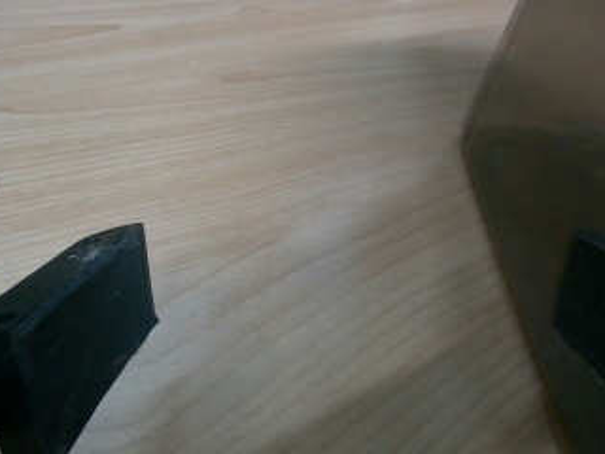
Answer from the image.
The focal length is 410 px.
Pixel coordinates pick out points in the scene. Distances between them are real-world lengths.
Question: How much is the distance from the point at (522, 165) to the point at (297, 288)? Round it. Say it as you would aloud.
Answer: four inches

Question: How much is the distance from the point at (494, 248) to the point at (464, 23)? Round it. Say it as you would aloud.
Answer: seven inches

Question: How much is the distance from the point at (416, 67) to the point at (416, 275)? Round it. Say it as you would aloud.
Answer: five inches

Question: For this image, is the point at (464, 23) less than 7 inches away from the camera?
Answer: no

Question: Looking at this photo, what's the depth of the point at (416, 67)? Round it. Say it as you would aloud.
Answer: nine inches

